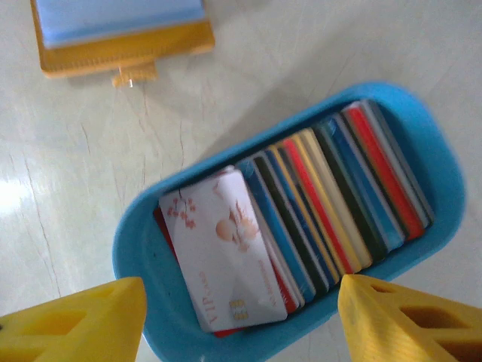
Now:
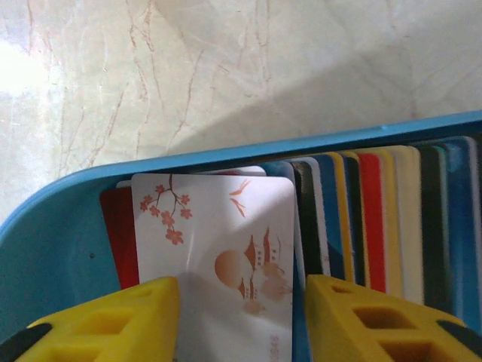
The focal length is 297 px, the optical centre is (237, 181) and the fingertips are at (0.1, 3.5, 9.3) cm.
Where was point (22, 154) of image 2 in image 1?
[99, 209]
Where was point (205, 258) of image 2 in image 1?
[210, 229]
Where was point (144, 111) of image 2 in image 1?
[159, 162]
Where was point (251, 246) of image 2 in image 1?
[231, 213]
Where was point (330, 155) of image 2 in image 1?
[271, 149]
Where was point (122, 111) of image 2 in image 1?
[147, 166]
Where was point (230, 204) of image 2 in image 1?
[214, 194]
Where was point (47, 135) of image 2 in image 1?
[109, 194]
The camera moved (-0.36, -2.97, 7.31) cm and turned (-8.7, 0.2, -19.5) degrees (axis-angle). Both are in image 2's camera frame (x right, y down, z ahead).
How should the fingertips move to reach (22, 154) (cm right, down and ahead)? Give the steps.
Match in image 1: (99, 209)
Lens distortion: small
Corrected for the turn = (99, 209) rotated by (8.7, -0.2, 19.5) degrees = (103, 116)
Parallax in x = 103 - 22 = 81 px
Pixels from centre = 103 - 237 = -134 px
Depth = (focal length · move right - pixels from centre · move ahead) / parallax = (297 · (-0.36) - (-134) · 7.31) / 81 = (-106.92 - (-979.54)) / 81 = 872.62 / 81 = 10.8 cm
Right of the camera = (x - centre x) · depth / focal length = (22 - 237) · 10.8 / 297 = -7.8 cm
Down from the camera = (y - centre y) · depth / focal length = (154 - 181) · 10.8 / 297 = -1.0 cm
From the fingertips = (right, down, depth) - fingertips = (-7.8, -1.0, 10.8) - (0.1, 3.5, 9.3) = (-7.9, -4.5, 1.5) cm
Is that point where the fingertips would close? no
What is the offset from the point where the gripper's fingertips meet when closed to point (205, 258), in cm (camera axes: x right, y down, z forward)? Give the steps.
Match in image 1: (210, 229)
Lens distortion: small
Corrected for the turn = (210, 229) rotated by (8.7, -0.2, 19.5) degrees = (202, 173)
Parallax in y = 173 - 258 = -85 px
Pixels from centre = 173 - 181 = -8 px
Depth = (focal length · move down - pixels from centre · move ahead) / parallax = (297 · (-2.97) - (-8) · 7.31) / (-85) = (-882.09 - (-58.48)) / (-85) = -823.61 / (-85) = 9.7 cm
Right of the camera = (x - centre x) · depth / focal length = (205 - 237) · 9.7 / 297 = -1.0 cm
Down from the camera = (y - centre y) · depth / focal length = (258 - 181) · 9.7 / 297 = 2.5 cm
From the fingertips = (right, down, depth) - fingertips = (-1.0, 2.5, 9.7) - (0.1, 3.5, 9.3) = (-1.1, -1.0, 0.4) cm
Is that point where the fingertips would close? maybe
